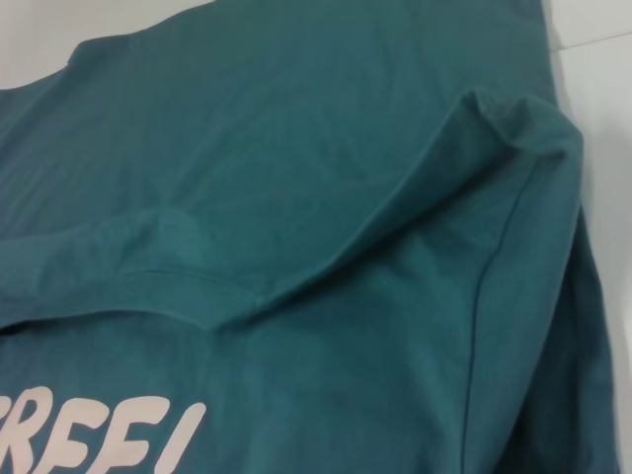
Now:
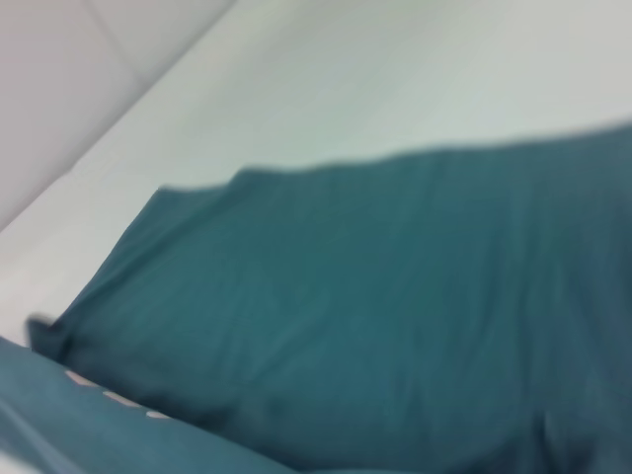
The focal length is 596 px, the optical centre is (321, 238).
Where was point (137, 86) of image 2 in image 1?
out of view
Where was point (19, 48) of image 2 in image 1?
out of view
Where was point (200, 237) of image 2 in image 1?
out of view
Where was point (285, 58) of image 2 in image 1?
[49, 52]
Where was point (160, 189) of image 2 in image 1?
out of view
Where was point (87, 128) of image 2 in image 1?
out of view
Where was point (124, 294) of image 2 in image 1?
out of view
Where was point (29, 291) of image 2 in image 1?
out of view
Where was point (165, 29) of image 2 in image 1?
out of view
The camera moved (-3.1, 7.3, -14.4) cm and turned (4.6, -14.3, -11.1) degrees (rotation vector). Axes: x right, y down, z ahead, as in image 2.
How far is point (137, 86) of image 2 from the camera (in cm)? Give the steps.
Same point in image 1: out of view, so can't triangulate
Depth by eye ≈ 107.6 cm
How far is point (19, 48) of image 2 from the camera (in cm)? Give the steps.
Same point in image 1: out of view, so can't triangulate
Depth by eye ≈ 92.1 cm
